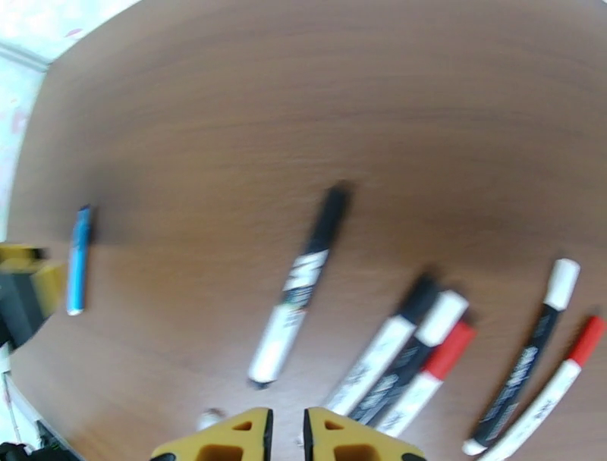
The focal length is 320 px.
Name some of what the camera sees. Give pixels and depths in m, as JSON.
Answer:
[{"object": "trio", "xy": [405, 363], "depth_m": 0.180}, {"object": "red cap", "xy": [450, 349], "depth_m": 0.171}, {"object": "black-capped pen", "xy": [300, 292], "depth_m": 0.202}]

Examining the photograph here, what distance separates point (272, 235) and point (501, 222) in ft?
0.520

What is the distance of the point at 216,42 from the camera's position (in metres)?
0.254

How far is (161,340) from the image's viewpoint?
0.257 metres

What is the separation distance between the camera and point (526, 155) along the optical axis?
6.57 inches

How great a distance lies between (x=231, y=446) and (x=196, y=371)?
7.75 inches

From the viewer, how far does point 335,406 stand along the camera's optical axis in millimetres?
192

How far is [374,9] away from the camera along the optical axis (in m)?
0.204

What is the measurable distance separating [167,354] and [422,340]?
20.7 centimetres

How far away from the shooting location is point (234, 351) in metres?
0.232

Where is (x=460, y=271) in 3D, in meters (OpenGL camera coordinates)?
(0.104, -0.010, -0.183)

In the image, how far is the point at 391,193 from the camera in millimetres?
199

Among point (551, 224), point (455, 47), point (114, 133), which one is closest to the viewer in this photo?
point (551, 224)

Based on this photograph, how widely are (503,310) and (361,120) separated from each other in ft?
0.529

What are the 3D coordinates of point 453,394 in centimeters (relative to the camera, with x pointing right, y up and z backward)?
(10.6, -9.4, -18.0)

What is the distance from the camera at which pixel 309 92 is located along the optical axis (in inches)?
8.67

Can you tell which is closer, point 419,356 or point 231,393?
point 419,356

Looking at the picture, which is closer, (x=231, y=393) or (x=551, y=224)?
(x=551, y=224)
